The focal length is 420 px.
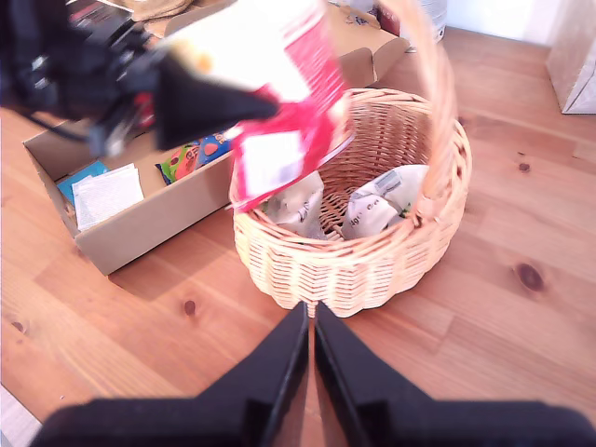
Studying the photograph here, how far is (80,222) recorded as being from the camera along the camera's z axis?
498 millimetres

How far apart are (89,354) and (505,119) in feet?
1.79

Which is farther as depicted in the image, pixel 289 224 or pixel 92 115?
pixel 289 224

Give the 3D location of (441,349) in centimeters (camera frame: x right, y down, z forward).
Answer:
(12.0, 10.8, 37.0)

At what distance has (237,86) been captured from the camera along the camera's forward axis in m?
0.27

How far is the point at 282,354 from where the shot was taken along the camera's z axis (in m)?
0.10

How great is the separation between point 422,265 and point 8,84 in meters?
0.31

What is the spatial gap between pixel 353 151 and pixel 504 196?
17.5 centimetres

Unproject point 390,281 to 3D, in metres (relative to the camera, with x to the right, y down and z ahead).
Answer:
(0.069, 0.044, 0.335)

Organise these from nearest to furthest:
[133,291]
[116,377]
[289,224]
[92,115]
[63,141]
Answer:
[92,115], [289,224], [116,377], [133,291], [63,141]

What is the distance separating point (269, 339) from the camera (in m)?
0.10

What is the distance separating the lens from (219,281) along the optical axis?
1.437 ft

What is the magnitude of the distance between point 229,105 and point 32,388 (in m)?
0.33

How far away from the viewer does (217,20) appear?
26.7cm

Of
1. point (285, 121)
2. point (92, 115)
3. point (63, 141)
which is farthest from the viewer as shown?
point (63, 141)

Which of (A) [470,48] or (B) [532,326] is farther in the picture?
(A) [470,48]

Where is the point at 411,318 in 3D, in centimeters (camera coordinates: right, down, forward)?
(9.9, 8.5, 39.0)

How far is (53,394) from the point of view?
1.256 ft

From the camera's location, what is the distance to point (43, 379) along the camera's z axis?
39.3 centimetres

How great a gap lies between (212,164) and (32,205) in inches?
10.64

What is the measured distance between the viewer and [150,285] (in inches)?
17.51

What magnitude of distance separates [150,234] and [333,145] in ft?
0.77

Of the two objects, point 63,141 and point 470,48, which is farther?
point 470,48
